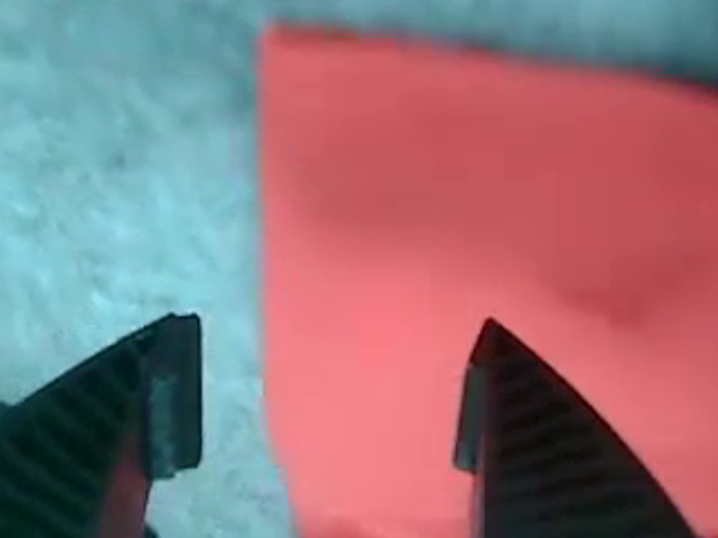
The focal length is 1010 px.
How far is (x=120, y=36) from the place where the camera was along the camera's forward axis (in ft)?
0.412

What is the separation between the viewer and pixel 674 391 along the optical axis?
162 mm

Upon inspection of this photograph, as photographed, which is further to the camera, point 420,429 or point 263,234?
point 420,429

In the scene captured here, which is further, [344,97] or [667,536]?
[344,97]

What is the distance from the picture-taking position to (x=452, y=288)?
0.156m

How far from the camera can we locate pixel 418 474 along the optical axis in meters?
0.202

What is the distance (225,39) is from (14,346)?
98 millimetres

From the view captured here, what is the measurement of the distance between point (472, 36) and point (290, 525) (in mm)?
150

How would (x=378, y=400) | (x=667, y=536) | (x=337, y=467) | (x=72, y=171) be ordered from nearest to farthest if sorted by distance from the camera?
(x=667, y=536) < (x=72, y=171) < (x=378, y=400) < (x=337, y=467)

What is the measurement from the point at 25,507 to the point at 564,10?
0.077 m

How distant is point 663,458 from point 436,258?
0.057 meters

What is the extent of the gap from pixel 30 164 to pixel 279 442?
3.24 inches

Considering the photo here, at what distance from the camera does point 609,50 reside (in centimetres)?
11.6

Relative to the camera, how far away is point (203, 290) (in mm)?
168

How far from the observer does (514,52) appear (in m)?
0.118

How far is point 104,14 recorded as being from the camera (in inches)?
4.85

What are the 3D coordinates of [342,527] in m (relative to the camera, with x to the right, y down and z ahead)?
(-0.004, 0.056, 0.224)

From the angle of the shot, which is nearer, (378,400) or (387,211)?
(387,211)

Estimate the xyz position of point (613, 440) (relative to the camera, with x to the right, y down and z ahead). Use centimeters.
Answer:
(2.6, 1.7, 10.9)

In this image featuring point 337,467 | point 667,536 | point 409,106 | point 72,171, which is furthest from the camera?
point 337,467

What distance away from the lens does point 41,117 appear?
0.141 m

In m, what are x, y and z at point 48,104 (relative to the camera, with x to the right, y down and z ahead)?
(-0.044, -0.023, 0.138)
